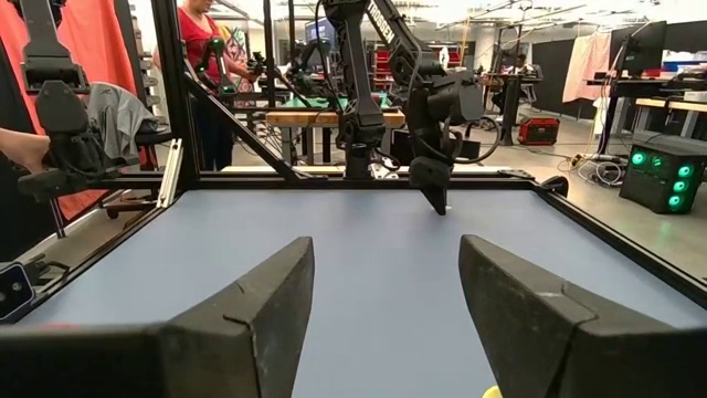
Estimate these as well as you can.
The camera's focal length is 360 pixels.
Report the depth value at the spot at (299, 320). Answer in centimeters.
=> around 8.8 centimeters
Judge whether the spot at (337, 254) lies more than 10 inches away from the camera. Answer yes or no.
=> yes
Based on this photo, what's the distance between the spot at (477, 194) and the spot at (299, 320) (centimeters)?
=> around 69.1 centimeters
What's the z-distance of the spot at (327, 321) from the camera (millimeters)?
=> around 364 millimeters
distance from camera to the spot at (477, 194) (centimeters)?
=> around 72.5 centimeters
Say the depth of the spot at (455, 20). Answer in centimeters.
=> around 418.6 centimeters
